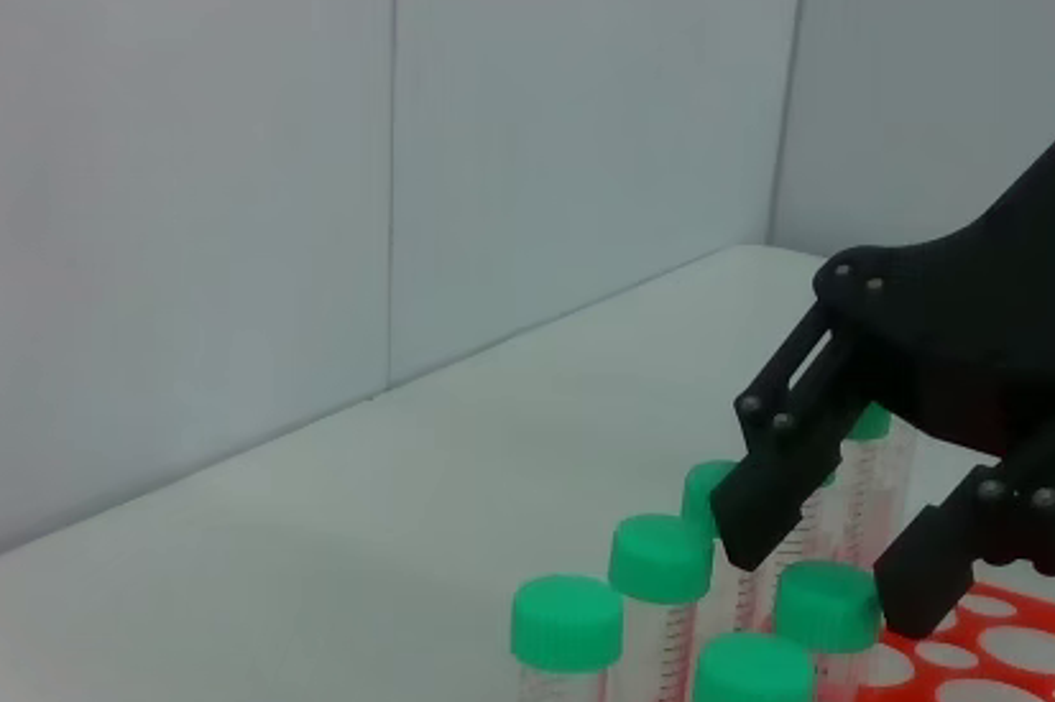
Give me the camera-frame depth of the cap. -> approx. 30.0 cm
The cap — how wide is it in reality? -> approx. 2.0 cm
